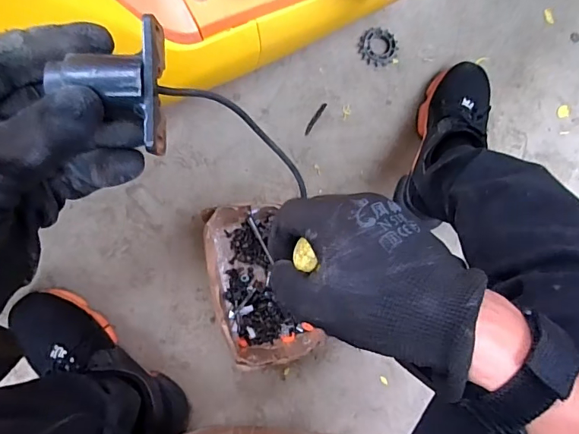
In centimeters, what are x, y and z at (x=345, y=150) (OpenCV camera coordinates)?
(9.0, -10.7, 70.0)

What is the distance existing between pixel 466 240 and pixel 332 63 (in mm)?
400

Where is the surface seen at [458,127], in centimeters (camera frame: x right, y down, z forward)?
(23.3, -12.3, 59.9)

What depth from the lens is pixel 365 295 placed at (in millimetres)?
211

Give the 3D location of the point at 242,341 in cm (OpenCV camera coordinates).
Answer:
(-6.9, 18.2, 63.7)

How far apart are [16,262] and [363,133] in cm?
58.9

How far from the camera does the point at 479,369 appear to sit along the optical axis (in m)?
0.194

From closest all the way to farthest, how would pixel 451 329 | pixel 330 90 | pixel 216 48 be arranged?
1. pixel 451 329
2. pixel 216 48
3. pixel 330 90

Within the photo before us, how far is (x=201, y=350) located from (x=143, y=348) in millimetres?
84

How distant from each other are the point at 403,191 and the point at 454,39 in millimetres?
299

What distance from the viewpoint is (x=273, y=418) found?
0.639 metres

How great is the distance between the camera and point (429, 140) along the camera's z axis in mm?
630

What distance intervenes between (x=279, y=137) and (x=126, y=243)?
284mm

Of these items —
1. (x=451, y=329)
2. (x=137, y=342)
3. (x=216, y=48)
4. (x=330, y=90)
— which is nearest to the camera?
(x=451, y=329)

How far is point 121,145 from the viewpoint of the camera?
211 mm

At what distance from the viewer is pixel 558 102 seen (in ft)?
2.459

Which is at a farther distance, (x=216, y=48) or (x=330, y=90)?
(x=330, y=90)

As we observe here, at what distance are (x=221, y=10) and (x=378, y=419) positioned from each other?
1.950 feet

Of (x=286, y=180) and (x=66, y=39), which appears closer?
(x=66, y=39)

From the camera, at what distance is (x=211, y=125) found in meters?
0.674

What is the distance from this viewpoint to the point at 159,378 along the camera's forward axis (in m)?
0.602

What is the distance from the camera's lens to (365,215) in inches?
9.10
